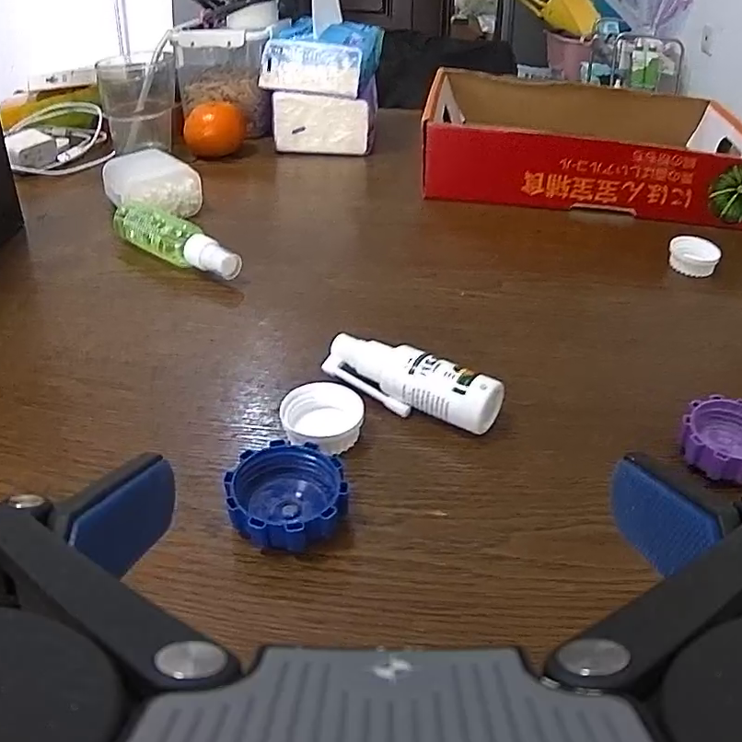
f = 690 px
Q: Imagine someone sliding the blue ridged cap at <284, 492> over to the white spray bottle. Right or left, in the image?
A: right
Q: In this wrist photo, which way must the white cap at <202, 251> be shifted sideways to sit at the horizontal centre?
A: right
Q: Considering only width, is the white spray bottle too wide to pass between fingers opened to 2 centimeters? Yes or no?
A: yes
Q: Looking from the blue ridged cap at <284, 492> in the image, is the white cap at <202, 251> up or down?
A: up
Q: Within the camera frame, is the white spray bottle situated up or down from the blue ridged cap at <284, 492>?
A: up
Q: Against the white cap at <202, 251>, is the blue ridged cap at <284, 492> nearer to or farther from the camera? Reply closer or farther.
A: closer
